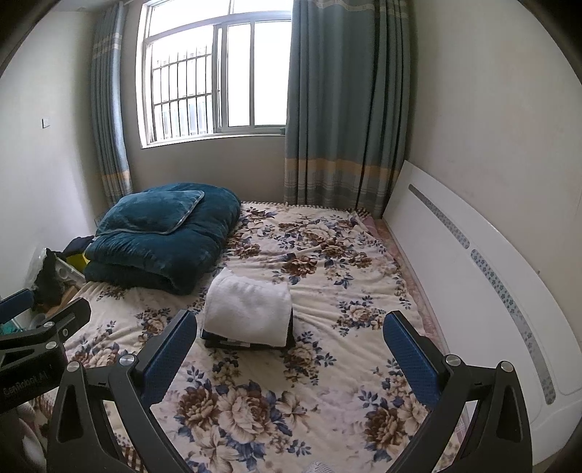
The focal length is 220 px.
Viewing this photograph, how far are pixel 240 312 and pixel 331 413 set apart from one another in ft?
1.495

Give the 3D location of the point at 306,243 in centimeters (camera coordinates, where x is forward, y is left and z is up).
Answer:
(132.4, -4.7, 5.3)

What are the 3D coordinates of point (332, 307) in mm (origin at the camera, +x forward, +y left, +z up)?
(951, -149, -242)

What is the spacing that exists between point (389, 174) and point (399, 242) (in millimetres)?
495

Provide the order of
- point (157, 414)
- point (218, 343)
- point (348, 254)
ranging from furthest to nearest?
point (348, 254), point (218, 343), point (157, 414)

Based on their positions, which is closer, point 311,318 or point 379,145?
point 311,318

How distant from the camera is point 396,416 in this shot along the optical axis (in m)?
0.540

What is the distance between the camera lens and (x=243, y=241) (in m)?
1.321

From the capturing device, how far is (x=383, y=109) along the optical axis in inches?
44.80

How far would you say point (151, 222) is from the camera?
3.400 feet

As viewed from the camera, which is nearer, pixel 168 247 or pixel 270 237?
pixel 168 247

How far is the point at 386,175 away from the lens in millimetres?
1424

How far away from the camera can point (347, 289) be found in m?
1.043

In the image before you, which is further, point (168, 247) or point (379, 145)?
point (379, 145)

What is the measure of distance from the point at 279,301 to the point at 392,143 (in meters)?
1.281

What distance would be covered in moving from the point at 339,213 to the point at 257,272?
840mm

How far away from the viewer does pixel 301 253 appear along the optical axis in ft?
4.127

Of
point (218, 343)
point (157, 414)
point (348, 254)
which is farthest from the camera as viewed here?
point (348, 254)

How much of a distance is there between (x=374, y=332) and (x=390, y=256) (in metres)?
0.579

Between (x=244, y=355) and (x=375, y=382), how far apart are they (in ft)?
1.598

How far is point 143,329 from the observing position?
75.1cm

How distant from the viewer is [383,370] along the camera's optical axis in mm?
696

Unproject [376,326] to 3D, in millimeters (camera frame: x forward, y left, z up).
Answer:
(858, -330, -312)
